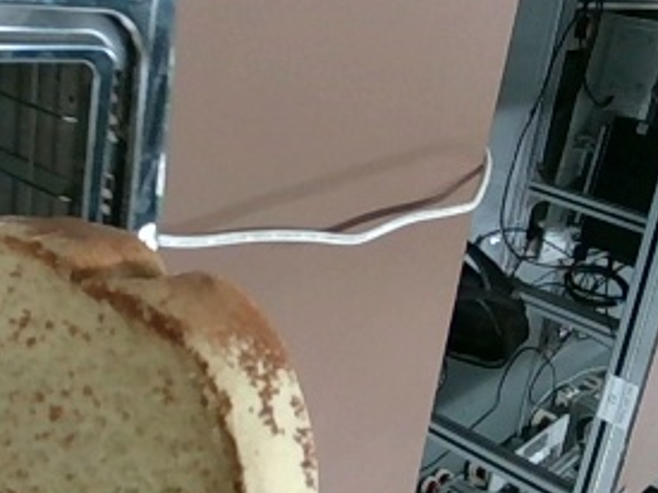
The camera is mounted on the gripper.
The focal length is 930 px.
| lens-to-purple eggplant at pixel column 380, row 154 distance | No purple eggplant in view. |
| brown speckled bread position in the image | column 15, row 446 |
